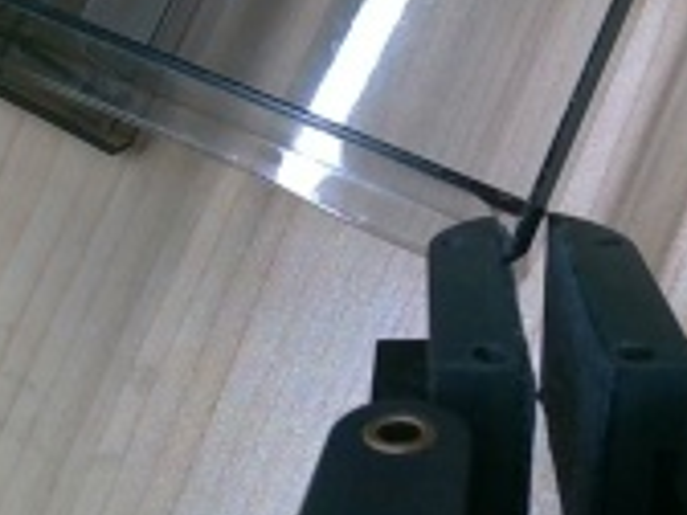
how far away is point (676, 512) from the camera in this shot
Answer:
Looks like 7.5 cm.
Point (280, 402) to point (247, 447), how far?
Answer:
Estimated: 1.0 cm.
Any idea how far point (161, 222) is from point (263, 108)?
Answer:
About 2.9 cm apart.
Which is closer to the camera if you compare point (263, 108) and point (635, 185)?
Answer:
It looks like point (635, 185) is nearer.
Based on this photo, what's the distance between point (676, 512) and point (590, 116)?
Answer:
About 8.8 cm.
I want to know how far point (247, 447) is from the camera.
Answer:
15.7 cm.
